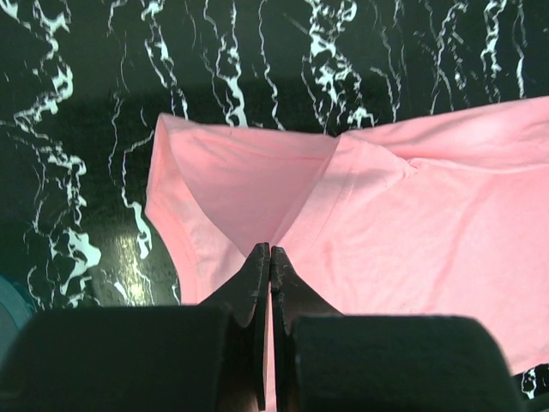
- Depth estimate for the spot at <171, 120>, please. Roughly is fine.
- 31cm
- Depth estimate for the spot at <282, 45>, please. Roughly is fine.
- 34cm
- Depth estimate for the spot at <88, 40>, please. Roughly is fine.
- 29cm
- Depth estimate for the spot at <136, 276>, please. Roughly is fine.
- 31cm
- Depth estimate for the spot at <472, 108>, please. Roughly is fine.
- 39cm
- Depth estimate for the spot at <521, 143>, please. Roughly is fine.
- 41cm
- More than 10cm between the camera and the spot at <37, 223>? (Y/N)
- Y
